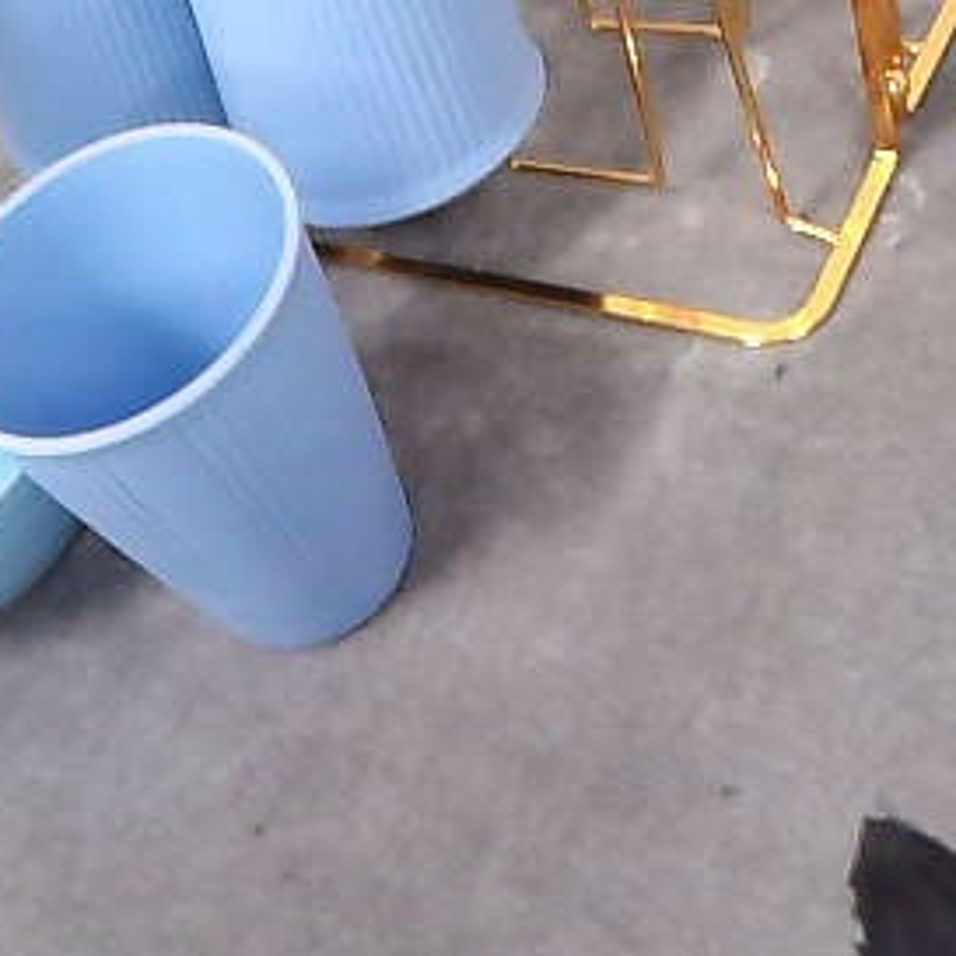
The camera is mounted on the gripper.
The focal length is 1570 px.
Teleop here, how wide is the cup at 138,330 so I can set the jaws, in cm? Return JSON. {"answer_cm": 7.0}
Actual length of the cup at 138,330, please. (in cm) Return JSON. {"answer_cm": 11.7}
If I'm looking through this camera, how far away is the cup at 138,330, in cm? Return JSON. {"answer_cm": 36.3}
